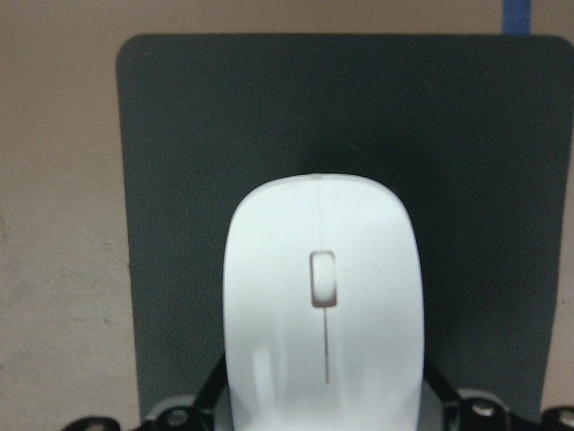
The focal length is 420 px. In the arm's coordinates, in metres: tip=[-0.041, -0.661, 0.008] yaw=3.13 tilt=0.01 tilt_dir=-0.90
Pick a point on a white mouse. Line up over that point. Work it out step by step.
White mouse: at (323, 333)
Going straight down, the gripper lands at: (319, 365)
Offset right in the image ≈ 0.000 m
Offset up in the image ≈ 0.026 m
Image right, in the arm's axes = (cos(yaw), sin(yaw)) = (cos(3.13), sin(3.13)) = (-1.000, 0.012)
Image up, in the arm's axes = (-sin(yaw), cos(yaw)) = (-0.012, -1.000)
Move = offset right × image right + offset up × image up = 0.000 × (-1.000, 0.012) + 0.026 × (-0.012, -1.000) = (0.000, -0.026) m
Goal = tip + move = (-0.041, -0.661) + (0.000, -0.026) = (-0.041, -0.687) m
Length of the move = √(0.000² + (-0.026)²) = 0.026 m
Lined up already (within 0.02 m)? 0.026 ≥ 0.02, so no
